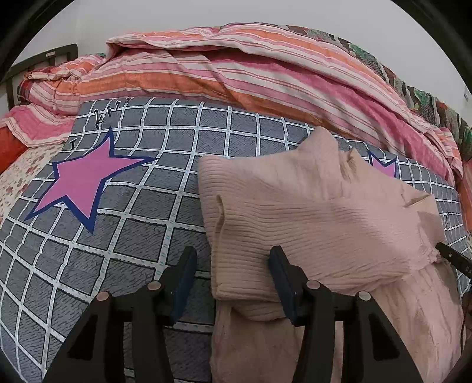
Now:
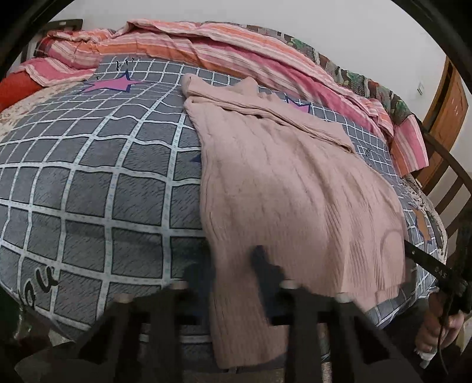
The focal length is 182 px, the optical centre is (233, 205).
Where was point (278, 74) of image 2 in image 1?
[355, 111]
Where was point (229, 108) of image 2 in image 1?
hidden
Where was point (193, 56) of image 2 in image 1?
[217, 86]
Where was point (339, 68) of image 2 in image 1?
[405, 84]
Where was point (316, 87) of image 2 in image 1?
[400, 129]
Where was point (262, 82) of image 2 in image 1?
[333, 125]
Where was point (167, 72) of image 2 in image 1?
[173, 126]
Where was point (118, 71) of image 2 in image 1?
[99, 129]
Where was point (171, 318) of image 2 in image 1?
on the gripper
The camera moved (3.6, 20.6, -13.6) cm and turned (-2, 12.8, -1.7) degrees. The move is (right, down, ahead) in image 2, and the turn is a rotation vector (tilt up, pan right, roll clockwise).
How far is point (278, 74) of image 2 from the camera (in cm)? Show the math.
Same point in image 1: (355, 111)
Lens distortion: too large to triangulate
Depth ≈ 41.3 cm
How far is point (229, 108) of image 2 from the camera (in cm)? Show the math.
Same point in image 1: hidden, so can't triangulate
Depth ≈ 23.8 cm
